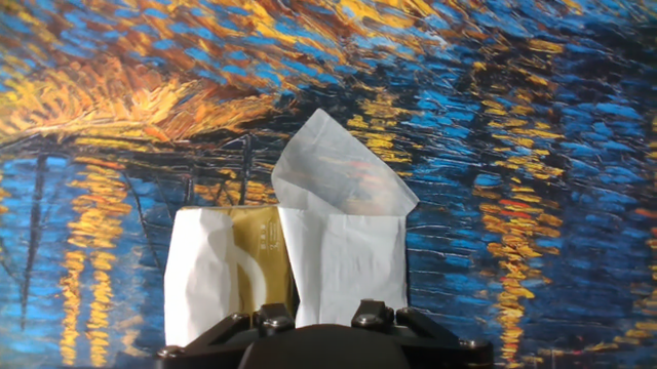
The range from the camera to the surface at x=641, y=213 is 41.6 centimetres.
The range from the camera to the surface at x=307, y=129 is 43.1 centimetres.
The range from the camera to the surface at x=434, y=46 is 43.2 centimetres.
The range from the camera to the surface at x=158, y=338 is 42.3 centimetres.
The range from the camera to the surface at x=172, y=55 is 43.9 centimetres.
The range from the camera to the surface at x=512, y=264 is 41.7 centimetres.
